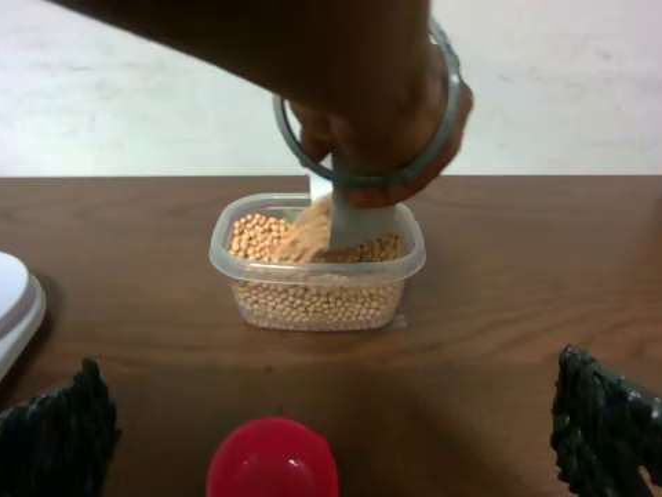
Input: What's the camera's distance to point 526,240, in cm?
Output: Approximately 47.9 cm.
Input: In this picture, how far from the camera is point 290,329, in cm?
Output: Approximately 34.5 cm.
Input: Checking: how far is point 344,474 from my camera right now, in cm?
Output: Approximately 25.2 cm.
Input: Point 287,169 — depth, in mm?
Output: Approximately 598 mm.
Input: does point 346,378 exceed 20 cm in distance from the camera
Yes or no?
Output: Yes.
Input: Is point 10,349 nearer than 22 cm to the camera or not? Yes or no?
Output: No.
